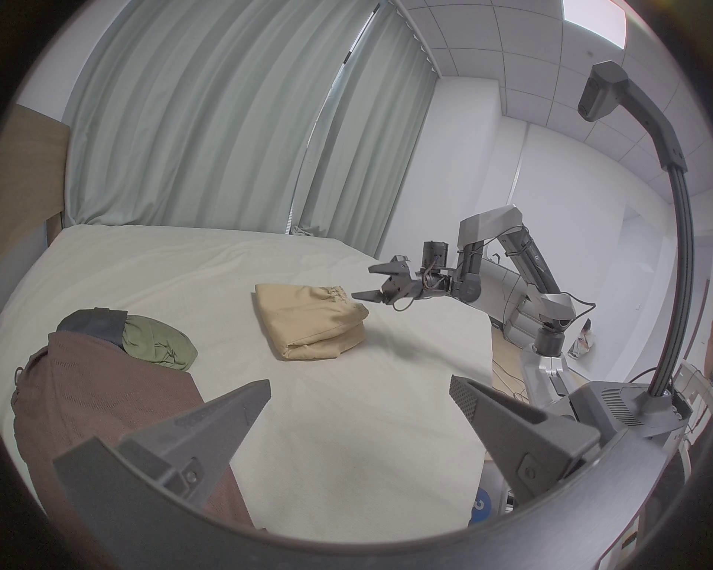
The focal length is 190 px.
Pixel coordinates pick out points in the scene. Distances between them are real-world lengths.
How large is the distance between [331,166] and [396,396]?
1563mm

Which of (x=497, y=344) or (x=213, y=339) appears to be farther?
(x=497, y=344)

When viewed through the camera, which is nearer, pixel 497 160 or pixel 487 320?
pixel 487 320

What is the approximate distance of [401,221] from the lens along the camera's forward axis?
225.2 centimetres

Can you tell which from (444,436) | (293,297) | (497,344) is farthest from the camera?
(497,344)

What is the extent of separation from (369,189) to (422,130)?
1185 mm

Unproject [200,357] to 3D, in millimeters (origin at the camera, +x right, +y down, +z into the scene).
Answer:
(-263, 123, 258)

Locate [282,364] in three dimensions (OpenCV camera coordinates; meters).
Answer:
(-0.136, 0.145, 0.324)

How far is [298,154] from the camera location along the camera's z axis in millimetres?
1150

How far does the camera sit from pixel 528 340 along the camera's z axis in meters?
1.82

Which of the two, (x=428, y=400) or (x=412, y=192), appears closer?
(x=428, y=400)

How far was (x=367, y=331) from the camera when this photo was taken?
0.52 meters

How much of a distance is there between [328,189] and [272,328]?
1.42 metres

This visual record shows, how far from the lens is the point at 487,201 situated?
2.20 metres

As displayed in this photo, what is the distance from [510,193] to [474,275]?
108.21 inches

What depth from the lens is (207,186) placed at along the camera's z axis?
0.84m

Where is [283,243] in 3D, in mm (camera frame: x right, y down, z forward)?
(-439, -254, 1113)

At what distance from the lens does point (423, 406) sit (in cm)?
32.7

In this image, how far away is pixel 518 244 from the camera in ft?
1.15

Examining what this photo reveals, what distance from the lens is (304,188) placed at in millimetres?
1335

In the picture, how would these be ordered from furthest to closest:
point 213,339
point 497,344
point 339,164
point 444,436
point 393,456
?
point 497,344 → point 339,164 → point 213,339 → point 444,436 → point 393,456

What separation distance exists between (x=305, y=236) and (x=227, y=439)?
1.59 metres

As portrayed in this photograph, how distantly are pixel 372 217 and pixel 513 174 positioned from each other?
6.988 feet
